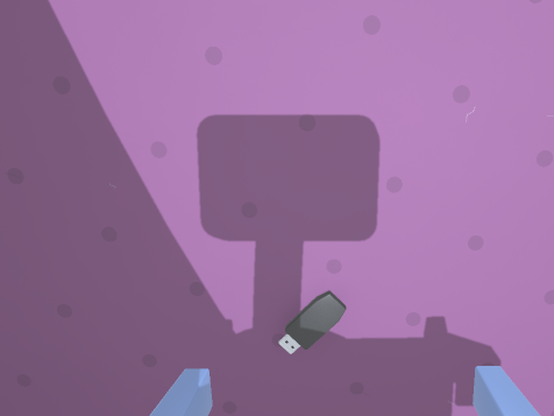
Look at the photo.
### The plug at [312, 322] — how far ahead of the fingertips along the approach axis? Tell me briefly.
Around 4.8cm forward.

### The surface at [75, 296] — how far ahead of the fingertips along the approach axis? Tell me briefly.
Around 5.3cm forward.

### The surface at [363, 259] — how far ahead of the fingertips along the approach axis? Tell me briefly.
Around 5.3cm forward.

### The surface at [425, 1] — how far ahead of the fingertips along the approach axis? Tell me briefly.
Around 5.3cm forward.

### Quick one: lateral offset from the jaws to the plug at [312, 322]? Tell me briefly.
Best guess: 1.2cm to the left.

